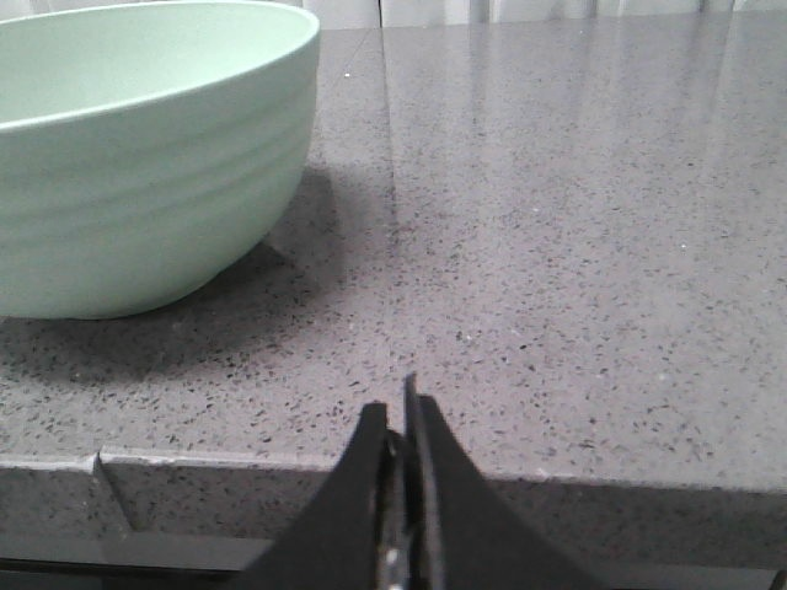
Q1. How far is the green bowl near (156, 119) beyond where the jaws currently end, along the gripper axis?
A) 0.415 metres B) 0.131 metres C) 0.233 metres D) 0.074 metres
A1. D)

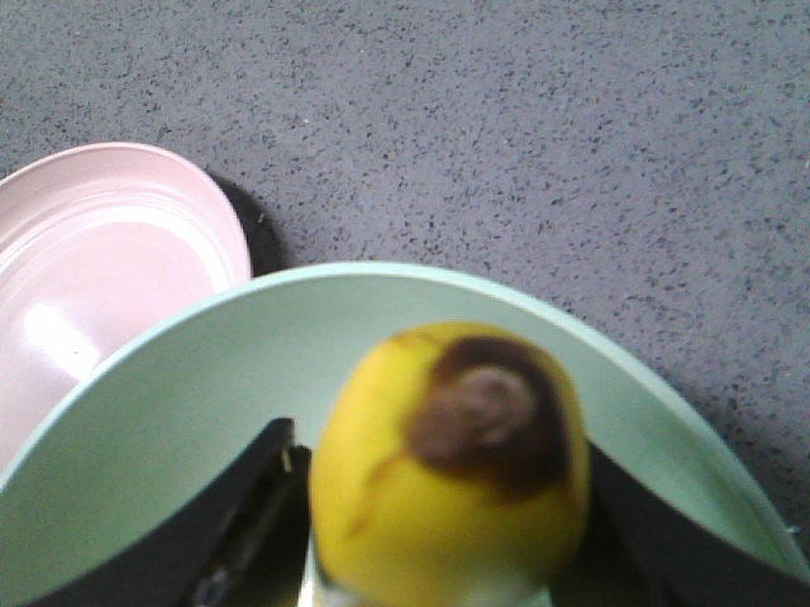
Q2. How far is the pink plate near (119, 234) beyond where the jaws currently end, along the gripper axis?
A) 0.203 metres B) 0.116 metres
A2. A)

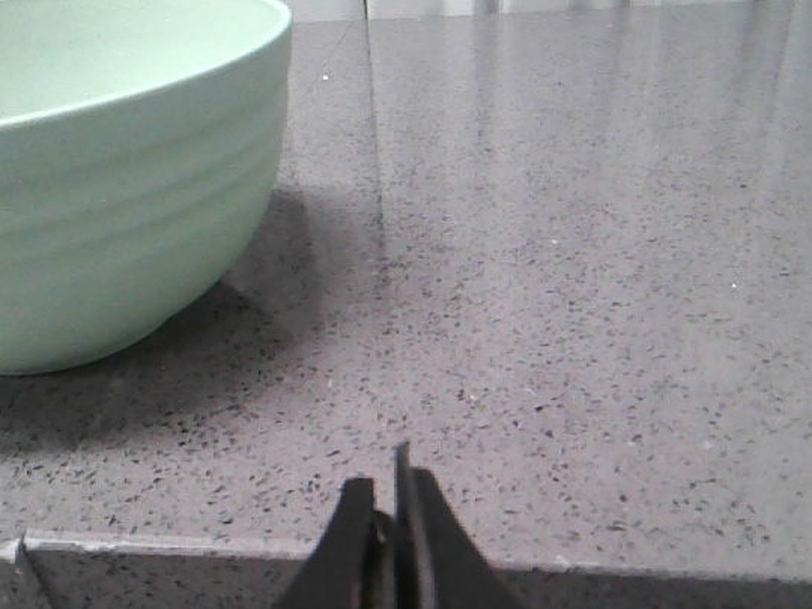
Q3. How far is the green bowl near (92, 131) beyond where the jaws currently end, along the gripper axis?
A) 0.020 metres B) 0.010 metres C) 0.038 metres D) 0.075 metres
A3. D)

